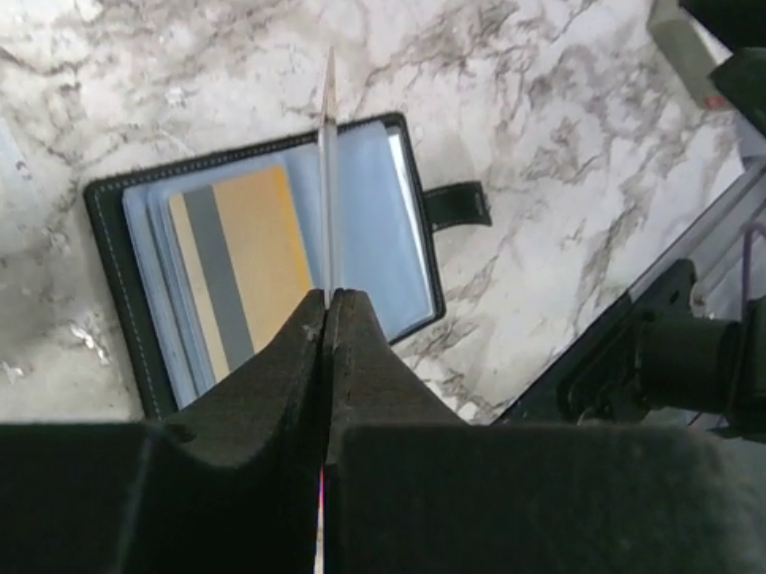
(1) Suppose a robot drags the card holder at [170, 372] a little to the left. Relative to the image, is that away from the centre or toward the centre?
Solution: away from the centre
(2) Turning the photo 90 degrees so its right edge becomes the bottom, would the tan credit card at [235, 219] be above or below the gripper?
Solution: above
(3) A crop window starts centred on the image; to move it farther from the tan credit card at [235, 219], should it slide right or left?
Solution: right
